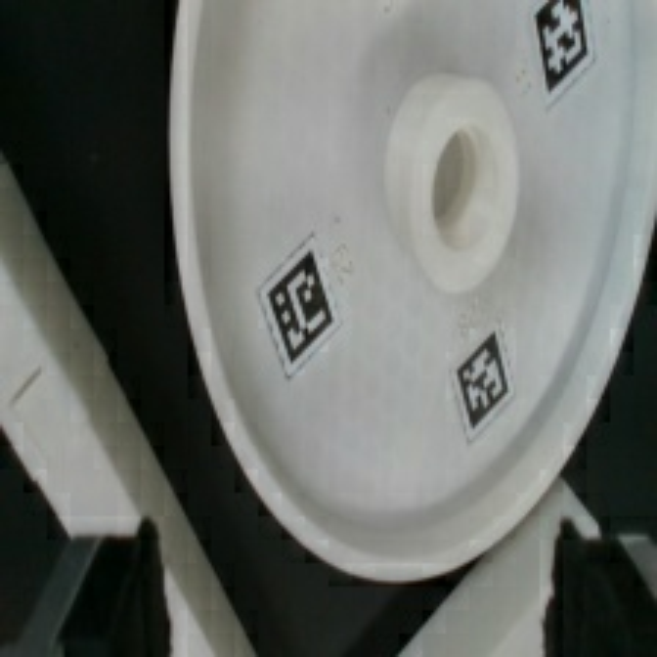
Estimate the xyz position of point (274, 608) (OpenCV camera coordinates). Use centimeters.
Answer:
(-2.5, 6.9, 19.8)

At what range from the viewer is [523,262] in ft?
0.606

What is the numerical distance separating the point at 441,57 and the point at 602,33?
6.4 centimetres

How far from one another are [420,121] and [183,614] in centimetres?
12.0

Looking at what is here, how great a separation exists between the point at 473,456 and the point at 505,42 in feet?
0.307

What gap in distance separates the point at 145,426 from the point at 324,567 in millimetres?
81

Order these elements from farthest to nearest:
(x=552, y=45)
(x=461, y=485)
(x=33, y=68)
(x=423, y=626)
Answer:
1. (x=423, y=626)
2. (x=461, y=485)
3. (x=552, y=45)
4. (x=33, y=68)

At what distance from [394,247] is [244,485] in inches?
3.10

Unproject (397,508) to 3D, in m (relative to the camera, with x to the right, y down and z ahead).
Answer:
(0.027, 0.043, 0.192)

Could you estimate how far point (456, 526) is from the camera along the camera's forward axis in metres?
0.195

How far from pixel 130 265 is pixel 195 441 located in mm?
44

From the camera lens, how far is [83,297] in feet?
0.515

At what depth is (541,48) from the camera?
16.9 cm

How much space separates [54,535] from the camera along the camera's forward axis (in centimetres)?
17.1

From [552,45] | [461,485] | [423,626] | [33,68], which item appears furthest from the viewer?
[423,626]

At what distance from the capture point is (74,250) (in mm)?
154

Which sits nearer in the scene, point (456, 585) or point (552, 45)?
point (552, 45)

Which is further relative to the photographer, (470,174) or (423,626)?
(423,626)

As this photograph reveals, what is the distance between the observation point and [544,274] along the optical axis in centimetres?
18.8

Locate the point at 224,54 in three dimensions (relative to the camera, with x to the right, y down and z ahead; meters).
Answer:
(-0.034, -0.048, 0.147)

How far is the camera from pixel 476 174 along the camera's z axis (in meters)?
0.159

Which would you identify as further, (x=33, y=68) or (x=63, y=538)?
(x=63, y=538)

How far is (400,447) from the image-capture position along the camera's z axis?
0.188 metres
